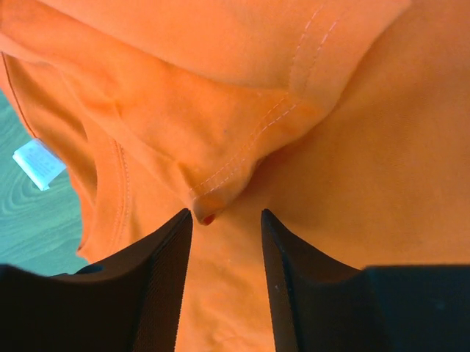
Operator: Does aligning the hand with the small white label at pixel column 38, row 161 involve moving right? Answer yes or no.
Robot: no
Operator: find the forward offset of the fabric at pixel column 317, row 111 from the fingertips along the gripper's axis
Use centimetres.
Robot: 1.5 cm
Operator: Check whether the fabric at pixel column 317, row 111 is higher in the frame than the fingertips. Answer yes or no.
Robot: yes
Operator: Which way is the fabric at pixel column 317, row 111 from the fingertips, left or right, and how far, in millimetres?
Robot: 39 mm right
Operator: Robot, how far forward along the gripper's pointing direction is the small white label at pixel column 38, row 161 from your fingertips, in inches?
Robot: 1.5 in
